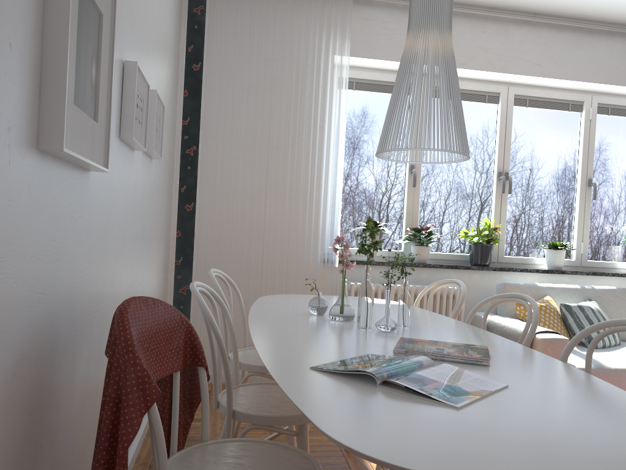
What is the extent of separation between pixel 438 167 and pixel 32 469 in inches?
150

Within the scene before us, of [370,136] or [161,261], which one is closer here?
[161,261]

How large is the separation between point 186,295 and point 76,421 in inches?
94.3

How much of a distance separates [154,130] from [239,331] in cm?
186

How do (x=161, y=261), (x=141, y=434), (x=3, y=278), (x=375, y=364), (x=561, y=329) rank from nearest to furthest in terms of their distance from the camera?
(x=3, y=278), (x=375, y=364), (x=141, y=434), (x=161, y=261), (x=561, y=329)

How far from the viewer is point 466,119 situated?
14.6 ft

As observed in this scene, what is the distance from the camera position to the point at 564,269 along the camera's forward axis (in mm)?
4513

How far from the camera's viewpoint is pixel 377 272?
4113mm

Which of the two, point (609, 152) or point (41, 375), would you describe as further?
point (609, 152)

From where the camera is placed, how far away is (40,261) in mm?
1161

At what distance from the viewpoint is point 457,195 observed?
14.6 feet

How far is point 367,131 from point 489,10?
1.30 metres

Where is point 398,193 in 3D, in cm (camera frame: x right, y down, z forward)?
(70, -41, 439)

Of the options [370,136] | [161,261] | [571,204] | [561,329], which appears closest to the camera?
[161,261]

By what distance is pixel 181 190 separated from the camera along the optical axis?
12.7 ft

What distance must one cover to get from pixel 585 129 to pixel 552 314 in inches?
73.0

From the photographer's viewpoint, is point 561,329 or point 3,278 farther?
point 561,329

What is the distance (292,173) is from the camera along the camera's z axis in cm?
391

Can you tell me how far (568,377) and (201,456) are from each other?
99cm

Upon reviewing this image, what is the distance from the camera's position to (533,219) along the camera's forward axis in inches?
180

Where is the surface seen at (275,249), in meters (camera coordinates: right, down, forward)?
(-0.27, 0.04, 3.93)

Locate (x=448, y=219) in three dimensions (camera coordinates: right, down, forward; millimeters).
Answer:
(1114, -206, 4460)

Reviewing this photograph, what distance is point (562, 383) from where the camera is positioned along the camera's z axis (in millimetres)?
1363
